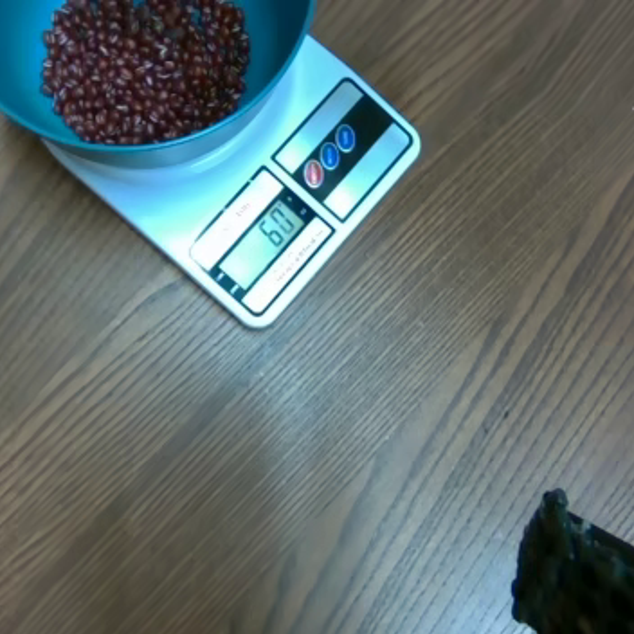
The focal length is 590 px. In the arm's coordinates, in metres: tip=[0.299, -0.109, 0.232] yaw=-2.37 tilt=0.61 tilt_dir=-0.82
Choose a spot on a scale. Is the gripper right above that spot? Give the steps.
Scale: pixel (294, 217)
Where the gripper would land: (244, 448)
Offset right in the image ≈ 0.027 m
Offset up in the image ≈ 0.130 m
Image right, in the arm's axes = (cos(yaw), sin(yaw)) = (cos(-2.37), sin(-2.37)) = (-0.717, -0.697)
Image up, in the arm's axes = (-sin(yaw), cos(yaw)) = (0.697, -0.717)
Move = offset right × image right + offset up × image up = 0.027 × (-0.717, -0.697) + 0.130 × (0.697, -0.717) = (0.071, -0.112) m
Target = tip + move = (0.299, -0.109) + (0.071, -0.112) = (0.370, -0.221) m
Distance to move = √(0.071² + (-0.112)²) = 0.133 m
Lined up (within 0.02 m)? 0.133 ≥ 0.02, so no
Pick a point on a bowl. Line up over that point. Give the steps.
Bowl: pixel (143, 152)
Where the gripper would land: (244, 448)
Offset right in the image ≈ -0.045 m
Offset up in the image ≈ 0.130 m
Image right, in the arm's axes = (cos(yaw), sin(yaw)) = (cos(-2.37), sin(-2.37)) = (-0.717, -0.697)
Image up, in the arm's axes = (-sin(yaw), cos(yaw)) = (0.697, -0.717)
Move = offset right × image right + offset up × image up = -0.045 × (-0.717, -0.697) + 0.130 × (0.697, -0.717) = (0.123, -0.062) m
Target = tip + move = (0.299, -0.109) + (0.123, -0.062) = (0.422, -0.171) m
Distance to move = √(0.123² + (-0.062)²) = 0.138 m
Lined up before the move (within 0.02 m)? 0.138 ≥ 0.02, so no
